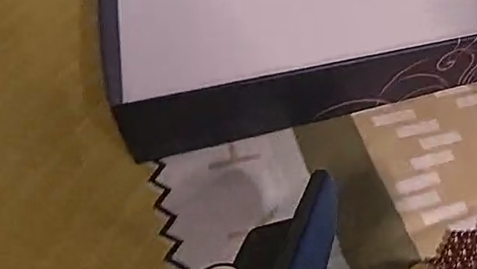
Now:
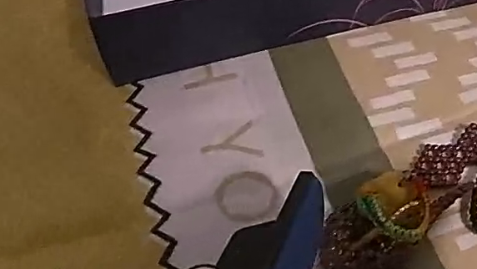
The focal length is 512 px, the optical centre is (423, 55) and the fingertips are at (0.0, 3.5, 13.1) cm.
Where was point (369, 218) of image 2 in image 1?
out of view
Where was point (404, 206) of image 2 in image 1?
out of view
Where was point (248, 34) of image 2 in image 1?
[274, 116]
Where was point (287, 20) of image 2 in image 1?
[313, 102]
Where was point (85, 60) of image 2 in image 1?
[103, 132]
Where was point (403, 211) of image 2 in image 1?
out of view
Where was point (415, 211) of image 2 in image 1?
out of view
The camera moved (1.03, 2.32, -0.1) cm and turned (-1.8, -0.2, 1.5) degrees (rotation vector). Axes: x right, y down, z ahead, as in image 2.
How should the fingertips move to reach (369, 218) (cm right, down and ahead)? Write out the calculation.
Same point in image 1: out of view, so can't triangulate
Depth ≈ 12.8 cm
Right of the camera = (x - centre x) × depth / focal length = (369 - 423) × 12.8 / 512 = -1.4 cm
Down from the camera = (y - centre y) × depth / focal length = (218 - 55) × 12.8 / 512 = 4.1 cm
Offset = (right, down, depth) - fingertips = (-1.4, 4.1, 12.8) - (0.0, 3.5, 13.1) = (-1.4, 0.6, -0.3) cm
Between the fingers? yes
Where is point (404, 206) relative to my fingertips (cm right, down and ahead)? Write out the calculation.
Same point in image 1: out of view, so can't triangulate
Depth ≈ 13.0 cm
Right of the camera = (x - centre x) × depth / focal length = (404 - 423) × 13.0 / 512 = -0.5 cm
Down from the camera = (y - centre y) × depth / focal length = (206 - 55) × 13.0 / 512 = 3.8 cm
Offset = (right, down, depth) - fingertips = (-0.5, 3.8, 13.0) - (0.0, 3.5, 13.1) = (-0.5, 0.3, -0.1) cm
Between the fingers? yes
